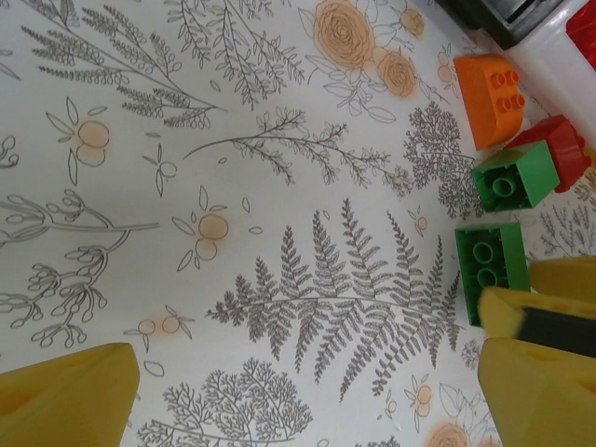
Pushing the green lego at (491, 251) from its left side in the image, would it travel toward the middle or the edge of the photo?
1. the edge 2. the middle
1
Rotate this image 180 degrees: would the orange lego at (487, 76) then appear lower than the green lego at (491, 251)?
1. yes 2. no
1
